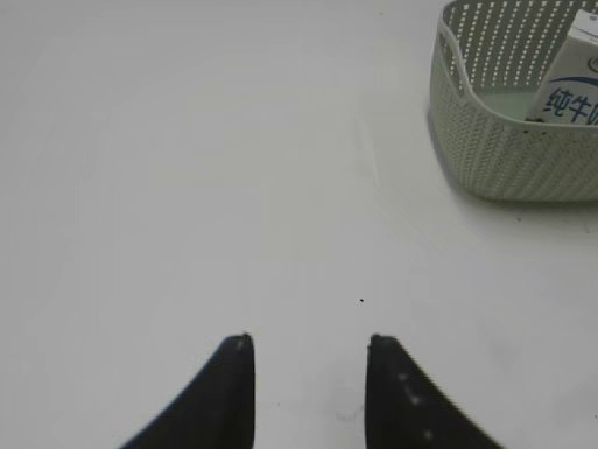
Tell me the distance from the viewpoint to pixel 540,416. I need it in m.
0.319

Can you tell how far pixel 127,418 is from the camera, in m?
0.310

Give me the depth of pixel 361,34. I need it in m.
0.550

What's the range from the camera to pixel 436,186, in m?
0.424

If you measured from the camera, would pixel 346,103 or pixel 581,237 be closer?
pixel 581,237

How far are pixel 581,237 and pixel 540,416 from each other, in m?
0.140

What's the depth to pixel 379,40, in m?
0.545

